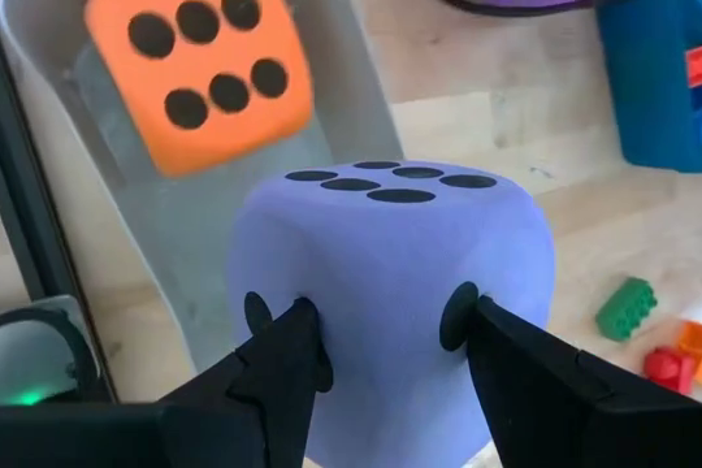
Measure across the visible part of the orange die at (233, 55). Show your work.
True span ≈ 7.4 cm
Edge pixels: (121, 93), (297, 34)
Span in pixels = √((297 − 121)² + (93 − 34)²) = 186 px
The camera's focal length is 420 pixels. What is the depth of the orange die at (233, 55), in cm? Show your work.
Depth = focal length × true span / span in pixels = 420 × 7.4 / 186 = 16.7 cm
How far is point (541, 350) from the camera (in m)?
0.074
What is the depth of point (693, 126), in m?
0.346
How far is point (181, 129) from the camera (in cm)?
16.8
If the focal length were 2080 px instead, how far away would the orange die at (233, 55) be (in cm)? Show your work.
Depth = focal length × true span / span in pixels = 2080 × 7.4 / 186 = 82.8 cm
